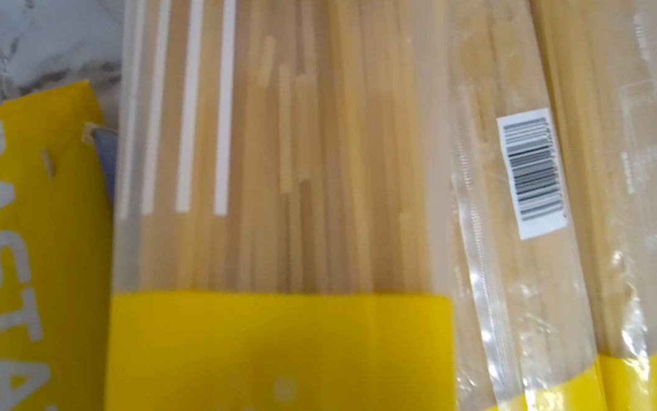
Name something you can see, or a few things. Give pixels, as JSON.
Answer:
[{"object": "yellow-ended bag", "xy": [274, 68]}]

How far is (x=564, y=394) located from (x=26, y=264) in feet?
0.560

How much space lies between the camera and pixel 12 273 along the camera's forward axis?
0.334 feet

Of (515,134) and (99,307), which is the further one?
(515,134)

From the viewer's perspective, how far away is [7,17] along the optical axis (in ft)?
0.408

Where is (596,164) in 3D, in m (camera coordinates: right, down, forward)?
(0.092, -0.013, 0.152)

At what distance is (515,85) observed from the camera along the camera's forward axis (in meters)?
0.146

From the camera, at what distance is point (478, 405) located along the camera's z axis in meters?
0.138

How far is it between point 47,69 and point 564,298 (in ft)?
0.612

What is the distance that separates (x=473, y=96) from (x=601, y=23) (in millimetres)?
54

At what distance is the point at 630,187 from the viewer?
0.153 m

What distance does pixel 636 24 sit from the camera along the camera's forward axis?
154 mm

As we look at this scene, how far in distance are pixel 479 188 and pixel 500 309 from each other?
3.7 centimetres

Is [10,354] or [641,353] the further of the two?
[641,353]

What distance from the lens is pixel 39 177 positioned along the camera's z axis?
0.105 metres

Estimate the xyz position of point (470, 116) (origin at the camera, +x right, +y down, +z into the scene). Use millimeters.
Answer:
(45, -27, 139)

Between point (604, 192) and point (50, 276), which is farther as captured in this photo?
point (604, 192)

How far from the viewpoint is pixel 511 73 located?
14.6 cm
